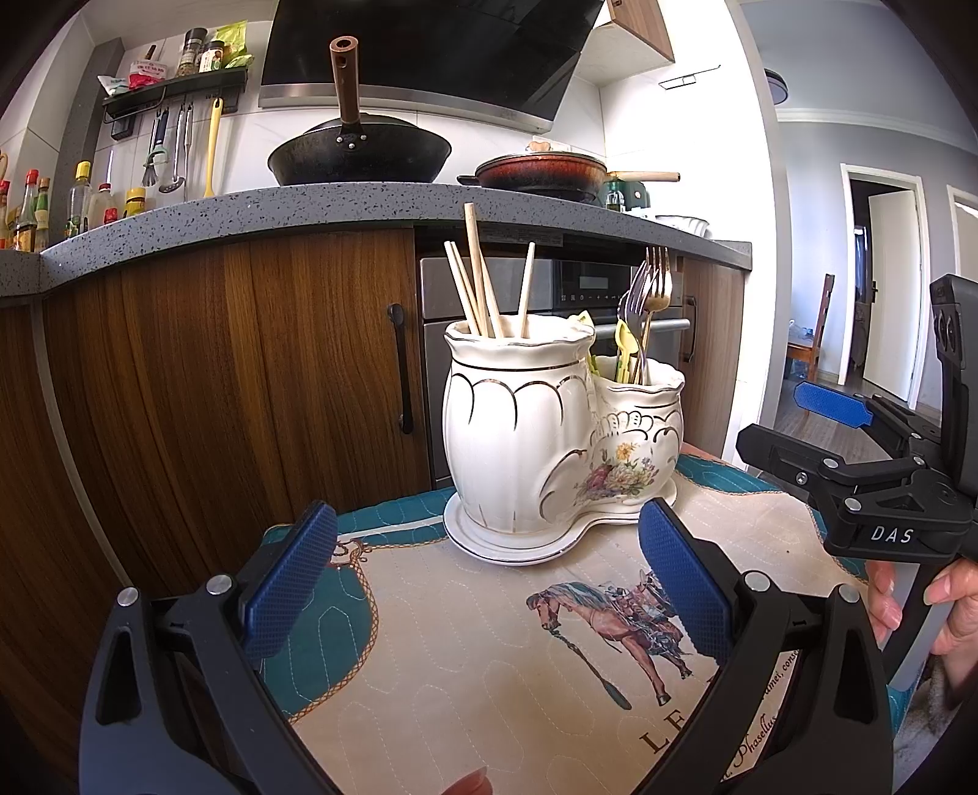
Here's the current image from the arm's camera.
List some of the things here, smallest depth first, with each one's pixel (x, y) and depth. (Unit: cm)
- printed tablecloth: [414, 663], 16.0 cm
- white ceramic utensil holder: [536, 443], 18.9 cm
- yellow spoon: [628, 346], 27.9 cm
- black wok: [355, 145], 46.4 cm
- stainless steel oven: [563, 288], 53.3 cm

